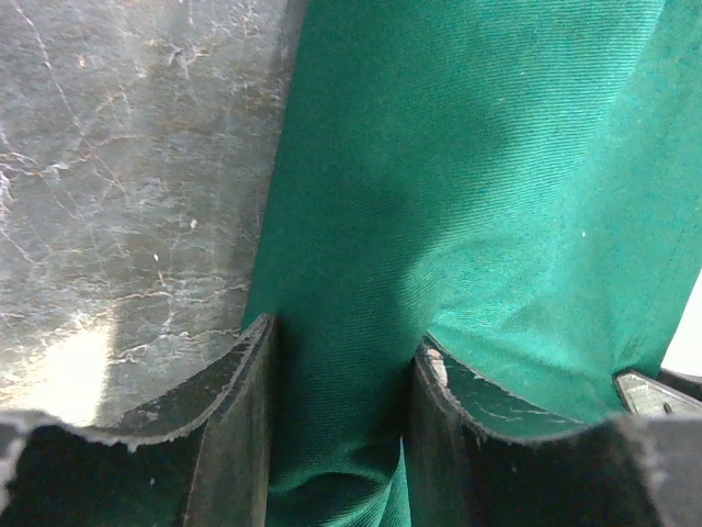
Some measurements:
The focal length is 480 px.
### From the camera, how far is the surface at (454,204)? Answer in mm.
133

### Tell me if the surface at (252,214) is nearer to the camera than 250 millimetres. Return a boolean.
true

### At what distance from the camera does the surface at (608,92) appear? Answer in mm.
140

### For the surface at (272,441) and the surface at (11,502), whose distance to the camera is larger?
surface at (272,441)

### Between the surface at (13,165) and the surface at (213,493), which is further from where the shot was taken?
surface at (13,165)

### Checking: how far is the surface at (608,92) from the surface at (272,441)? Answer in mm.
136

